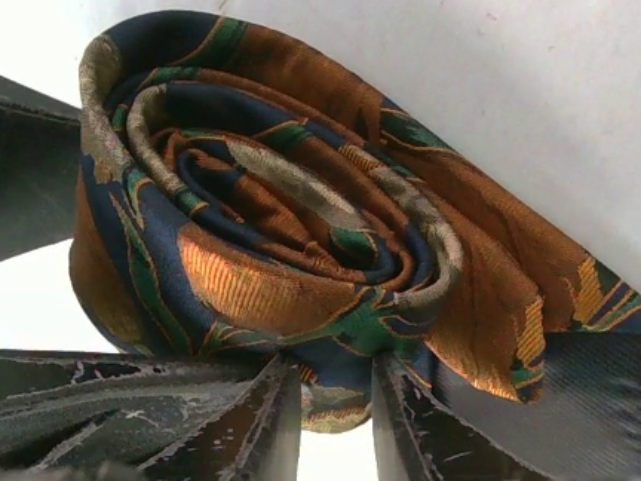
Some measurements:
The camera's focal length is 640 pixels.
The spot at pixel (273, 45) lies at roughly 16 centimeters from the camera.
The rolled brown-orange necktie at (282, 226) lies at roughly 13 centimeters from the camera.
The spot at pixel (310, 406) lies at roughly 15 centimeters from the camera.
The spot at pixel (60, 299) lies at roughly 29 centimeters from the camera.
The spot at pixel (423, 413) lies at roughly 10 centimeters from the camera.
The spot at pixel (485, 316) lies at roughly 14 centimeters from the camera.
